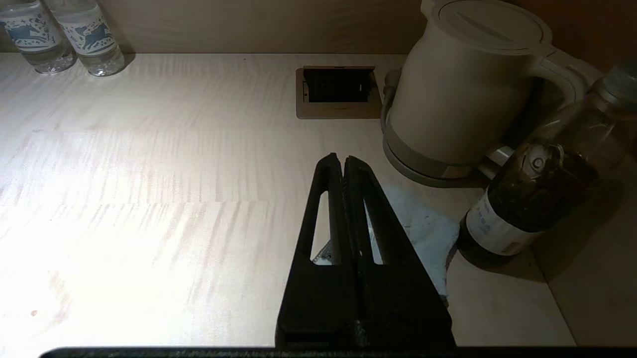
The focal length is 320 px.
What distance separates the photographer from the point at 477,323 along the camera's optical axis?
1.061 feet

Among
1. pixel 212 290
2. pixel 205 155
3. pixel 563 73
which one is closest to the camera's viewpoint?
pixel 563 73

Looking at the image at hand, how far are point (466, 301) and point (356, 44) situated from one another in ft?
1.500

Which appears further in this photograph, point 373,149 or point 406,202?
point 373,149

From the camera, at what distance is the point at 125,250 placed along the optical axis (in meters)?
0.356

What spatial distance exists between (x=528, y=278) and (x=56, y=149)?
62.1cm

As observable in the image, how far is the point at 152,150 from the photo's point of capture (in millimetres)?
445

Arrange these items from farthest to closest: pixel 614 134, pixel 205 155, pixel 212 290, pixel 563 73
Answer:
pixel 205 155
pixel 212 290
pixel 563 73
pixel 614 134

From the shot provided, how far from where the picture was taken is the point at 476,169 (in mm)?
406

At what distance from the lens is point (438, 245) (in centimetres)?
34.2

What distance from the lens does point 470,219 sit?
336mm

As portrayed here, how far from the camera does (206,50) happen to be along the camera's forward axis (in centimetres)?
58.0

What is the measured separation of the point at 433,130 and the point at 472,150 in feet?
0.168

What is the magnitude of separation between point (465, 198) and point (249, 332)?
0.303 metres

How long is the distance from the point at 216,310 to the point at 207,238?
83 mm

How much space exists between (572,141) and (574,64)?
9.0cm

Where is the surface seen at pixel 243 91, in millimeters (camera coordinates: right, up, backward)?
(-124, 147, -525)

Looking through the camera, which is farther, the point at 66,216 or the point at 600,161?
the point at 66,216

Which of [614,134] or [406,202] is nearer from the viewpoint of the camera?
[614,134]

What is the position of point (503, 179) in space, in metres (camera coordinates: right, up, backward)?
(0.162, 0.002, -0.278)

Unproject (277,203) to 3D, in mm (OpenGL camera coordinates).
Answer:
(-51, -28, -399)

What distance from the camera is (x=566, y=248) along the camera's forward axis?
0.322m

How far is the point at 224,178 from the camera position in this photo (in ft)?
1.377
